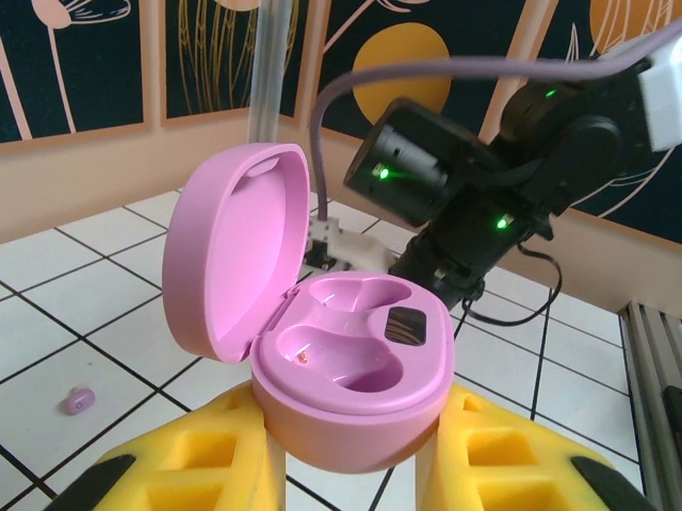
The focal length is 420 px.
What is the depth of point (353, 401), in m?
0.07
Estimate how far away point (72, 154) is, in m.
0.54
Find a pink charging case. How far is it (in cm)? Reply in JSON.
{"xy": [358, 367], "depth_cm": 8.4}
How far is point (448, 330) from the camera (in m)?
0.09
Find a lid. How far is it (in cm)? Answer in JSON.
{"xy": [229, 256], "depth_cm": 9.2}
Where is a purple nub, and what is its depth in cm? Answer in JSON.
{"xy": [77, 400], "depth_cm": 32.7}
